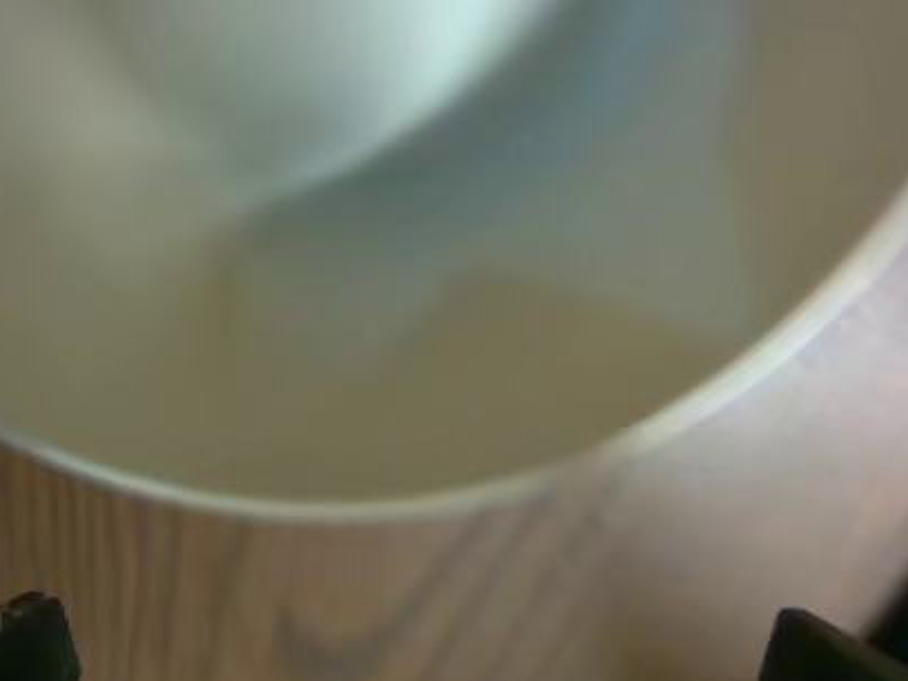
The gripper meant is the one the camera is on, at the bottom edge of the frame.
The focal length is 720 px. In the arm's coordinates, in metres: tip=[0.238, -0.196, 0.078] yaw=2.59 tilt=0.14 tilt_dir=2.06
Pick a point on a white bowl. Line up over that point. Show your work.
White bowl: pixel (321, 257)
Going straight down, the gripper lands at: (388, 534)
Offset right in the image ≈ -0.008 m
Offset up in the image ≈ 0.027 m
Image right, in the arm's axes = (cos(yaw), sin(yaw)) = (cos(2.59), sin(2.59)) = (-0.852, 0.524)
Image up, in the arm's axes = (-sin(yaw), cos(yaw)) = (-0.524, -0.852)
Move = offset right * image right + offset up * image up = -0.008 * (-0.852, 0.524) + 0.027 * (-0.524, -0.852) = (-0.007, -0.027) m
New position = tip + move = (0.238, -0.196) + (-0.007, -0.027) = (0.231, -0.223) m
Distance to move = sqrt((-0.007)^2 + (-0.027)^2) = 0.028 m
Lined up before moving (within 0.02 m)? 0.028 >= 0.02, so no
